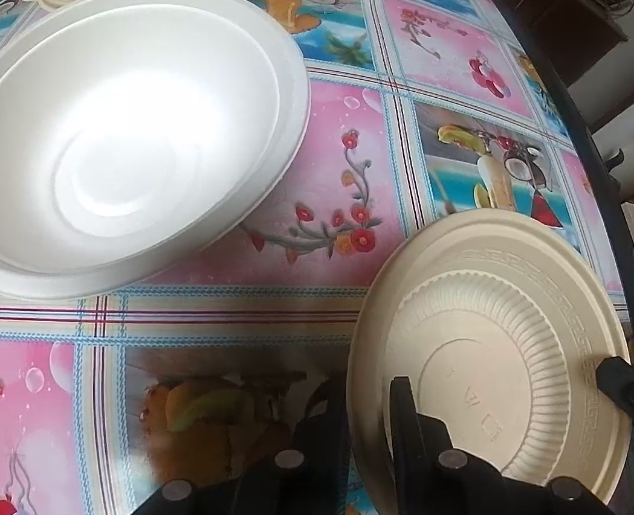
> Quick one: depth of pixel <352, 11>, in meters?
0.248 meters from the camera.
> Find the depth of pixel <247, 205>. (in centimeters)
Maybe 10.4 centimeters.
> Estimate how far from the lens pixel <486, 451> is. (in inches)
Looks like 5.4 inches.
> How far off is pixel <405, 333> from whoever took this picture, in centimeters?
Approximately 14.2 centimeters.
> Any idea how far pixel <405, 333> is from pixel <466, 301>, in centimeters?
Just about 3.4 centimeters.
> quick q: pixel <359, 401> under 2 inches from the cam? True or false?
False
